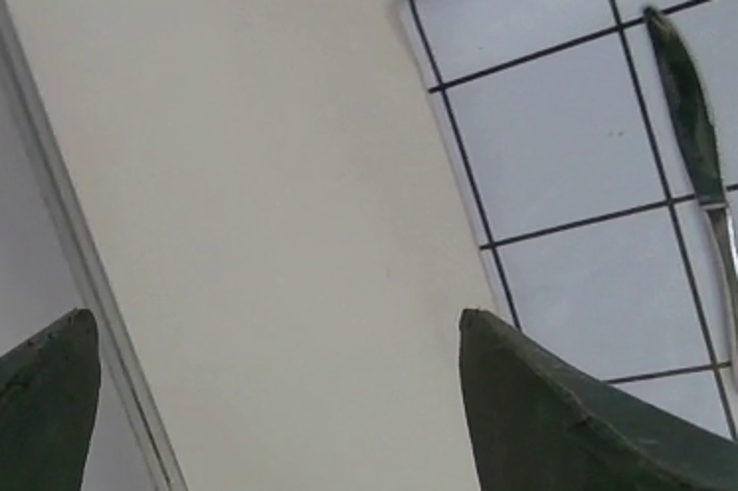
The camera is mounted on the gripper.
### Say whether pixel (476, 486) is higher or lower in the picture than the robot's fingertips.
lower

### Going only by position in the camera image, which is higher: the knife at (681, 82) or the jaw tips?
the knife at (681, 82)

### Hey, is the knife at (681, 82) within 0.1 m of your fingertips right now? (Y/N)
N

